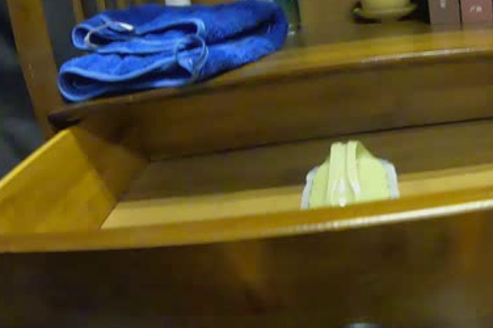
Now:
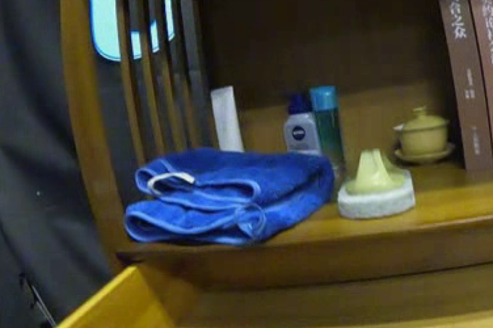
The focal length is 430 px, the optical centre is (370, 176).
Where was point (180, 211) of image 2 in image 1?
[116, 59]
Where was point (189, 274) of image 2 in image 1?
[129, 142]
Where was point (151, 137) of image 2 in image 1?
[94, 9]
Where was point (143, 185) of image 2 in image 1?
[79, 41]
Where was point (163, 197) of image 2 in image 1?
[99, 49]
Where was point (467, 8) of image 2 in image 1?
out of view
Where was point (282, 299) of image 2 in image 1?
[230, 162]
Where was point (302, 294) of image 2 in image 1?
[251, 156]
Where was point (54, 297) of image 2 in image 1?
hidden
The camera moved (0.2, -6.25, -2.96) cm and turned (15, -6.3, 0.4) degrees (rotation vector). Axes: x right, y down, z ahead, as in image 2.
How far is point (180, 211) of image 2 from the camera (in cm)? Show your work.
In image 1: (116, 59)
Lens distortion: too large to triangulate
Depth: about 37.4 cm
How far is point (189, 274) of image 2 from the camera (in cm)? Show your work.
In image 1: (129, 142)
Lens distortion: too large to triangulate
Depth: about 46.6 cm
